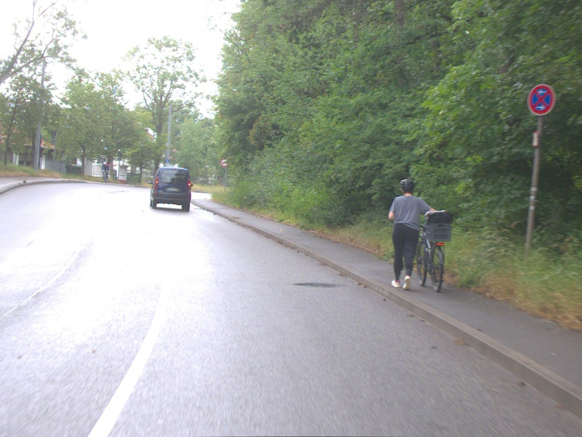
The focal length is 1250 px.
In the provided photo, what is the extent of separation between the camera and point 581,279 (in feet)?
47.5

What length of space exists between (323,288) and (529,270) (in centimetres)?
384

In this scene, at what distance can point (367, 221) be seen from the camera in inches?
1266

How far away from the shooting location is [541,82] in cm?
1694

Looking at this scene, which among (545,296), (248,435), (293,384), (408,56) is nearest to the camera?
(248,435)

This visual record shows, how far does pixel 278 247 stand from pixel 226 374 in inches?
712

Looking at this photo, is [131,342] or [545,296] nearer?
[131,342]

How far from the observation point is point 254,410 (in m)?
8.77

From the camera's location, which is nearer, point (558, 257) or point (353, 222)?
point (558, 257)

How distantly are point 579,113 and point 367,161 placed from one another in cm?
1007

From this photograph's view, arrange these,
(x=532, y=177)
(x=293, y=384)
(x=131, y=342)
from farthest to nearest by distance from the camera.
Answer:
(x=532, y=177), (x=131, y=342), (x=293, y=384)

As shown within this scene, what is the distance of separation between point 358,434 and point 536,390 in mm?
2389

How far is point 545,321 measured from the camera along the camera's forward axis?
13.8 metres

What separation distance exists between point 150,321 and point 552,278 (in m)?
4.71

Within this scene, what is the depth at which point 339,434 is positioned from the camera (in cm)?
795

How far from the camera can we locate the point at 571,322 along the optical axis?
45.1 ft

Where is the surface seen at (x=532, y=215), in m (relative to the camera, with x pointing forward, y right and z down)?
(18.25, 3.54, -0.04)

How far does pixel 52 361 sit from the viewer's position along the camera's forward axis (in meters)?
11.0

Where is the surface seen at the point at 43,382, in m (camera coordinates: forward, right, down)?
(9.83, -1.95, 1.28)

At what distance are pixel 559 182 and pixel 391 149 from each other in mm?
9029

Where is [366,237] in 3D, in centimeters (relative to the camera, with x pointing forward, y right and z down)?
(2987, 180, 46)

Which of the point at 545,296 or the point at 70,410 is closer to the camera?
the point at 70,410

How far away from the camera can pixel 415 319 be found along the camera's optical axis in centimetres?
1481
